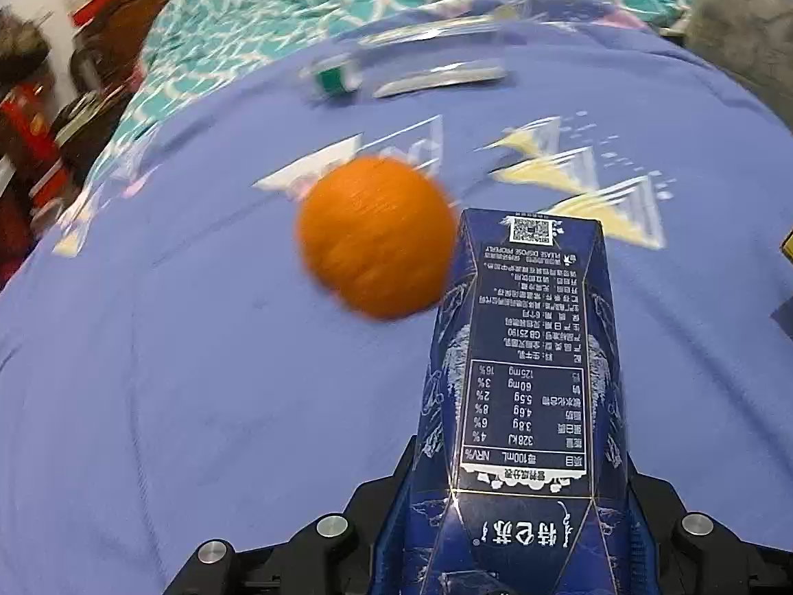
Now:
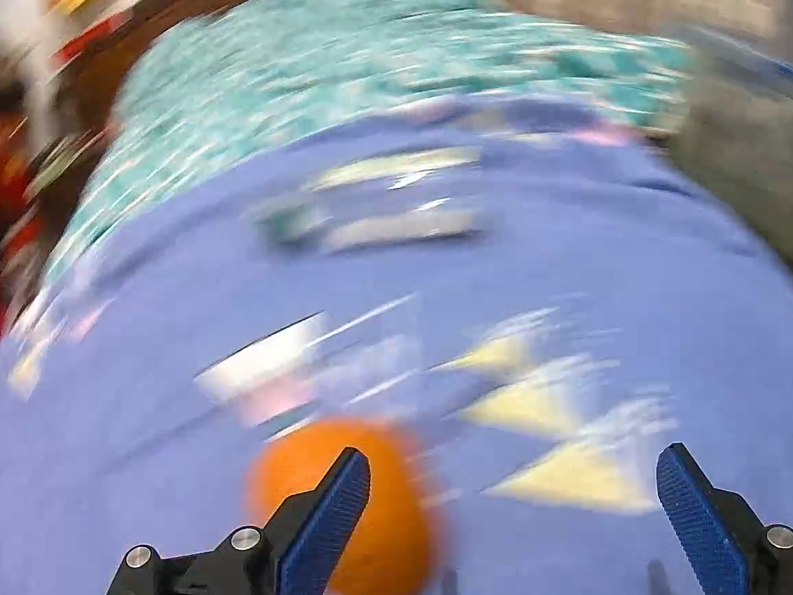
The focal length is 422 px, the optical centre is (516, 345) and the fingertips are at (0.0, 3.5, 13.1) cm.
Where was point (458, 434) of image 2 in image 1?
[488, 186]
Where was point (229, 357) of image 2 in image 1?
[282, 169]
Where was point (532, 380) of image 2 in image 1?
[550, 160]
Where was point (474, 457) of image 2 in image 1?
[502, 197]
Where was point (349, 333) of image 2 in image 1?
[385, 142]
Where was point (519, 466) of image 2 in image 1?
[541, 206]
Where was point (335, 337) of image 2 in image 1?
[373, 146]
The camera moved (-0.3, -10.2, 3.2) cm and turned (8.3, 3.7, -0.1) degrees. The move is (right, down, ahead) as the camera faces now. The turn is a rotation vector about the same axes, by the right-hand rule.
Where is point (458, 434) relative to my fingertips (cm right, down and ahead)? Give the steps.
In image 1: (488, 186)
Lens distortion: small
With the camera's turn undone = (488, 186) rotated by (-8.3, -3.7, 0.1) degrees = (462, 252)
Shift in y = 252 − 434 = -182 px
Pixels from centre = 252 − 345 = -93 px
Depth = (focal length × move down − pixels from centre × move ahead) ÷ shift = (422 × (-10.2) − (-93) × 3.2) ÷ (-182) = (-4304.4 − (-297.6)) ÷ (-182) = -4006.8 ÷ (-182) = 22.0 cm
Right of the camera = (x − centre x) × depth ÷ focal length = (458 − 516) × 22.0 ÷ 422 = -3.0 cm
Down from the camera = (y − centre y) × depth ÷ focal length = (434 − 345) × 22.0 ÷ 422 = 4.6 cm
From the fingertips = (right, down, depth) − fingertips = (-3.0, 4.6, 22.0) − (0.0, 3.5, 13.1) = (-3.0, 1.1, 8.9) cm
Between the fingers? no
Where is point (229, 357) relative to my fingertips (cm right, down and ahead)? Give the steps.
In image 1: (282, 169)
Lens distortion: too large to triangulate
Estimated depth ≈ 23.1 cm
Right of the camera ≈ -18.9 cm
Down from the camera ≈ 0.8 cm
From the fingertips = (right, down, depth) − fingertips = (-18.9, 0.8, 23.1) − (0.0, 3.5, 13.1) = (-18.9, -2.7, 10.0) cm
Between the fingers? no
